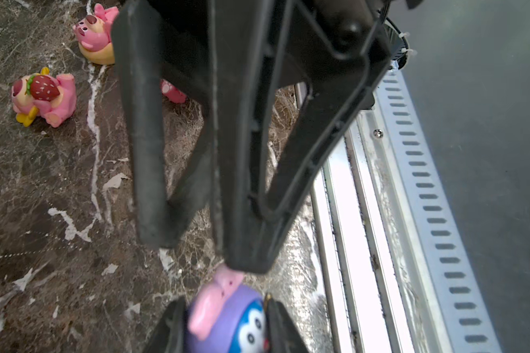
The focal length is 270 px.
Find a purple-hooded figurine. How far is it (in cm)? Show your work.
Pixel: (226, 337)
Endpoints: (186, 334), (266, 326)
Size in pixels = √((266 − 186)² + (334 − 326)²) = 80 px
True size ≈ 2.4 cm
Distance from the camera = focal length × true size ÷ size in pixels = 270 × 2.4 ÷ 80 = 8.1 cm
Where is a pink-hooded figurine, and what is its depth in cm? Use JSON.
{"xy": [92, 29], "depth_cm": 27.9}
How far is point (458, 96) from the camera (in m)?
0.314
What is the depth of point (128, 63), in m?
0.091
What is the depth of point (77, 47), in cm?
31.2
